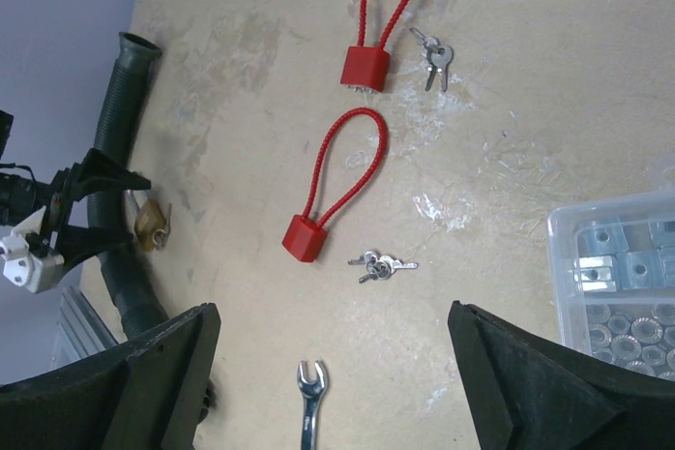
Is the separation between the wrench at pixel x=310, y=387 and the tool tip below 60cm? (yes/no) yes
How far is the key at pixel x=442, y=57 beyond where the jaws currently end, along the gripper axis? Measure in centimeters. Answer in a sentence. Projected onto the approach axis, the distance from the fingertips to the key at pixel x=442, y=57 comes to 21.3cm.
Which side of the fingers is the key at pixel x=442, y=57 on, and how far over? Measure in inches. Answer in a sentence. Seen from the wrist camera, the key at pixel x=442, y=57 is offset from the fingertips by 3.0in to the right.
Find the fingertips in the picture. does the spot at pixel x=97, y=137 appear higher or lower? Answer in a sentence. In the picture, the spot at pixel x=97, y=137 appears higher than the fingertips.
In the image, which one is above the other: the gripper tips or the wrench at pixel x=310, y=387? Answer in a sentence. The gripper tips appear above the wrench at pixel x=310, y=387 in the image.
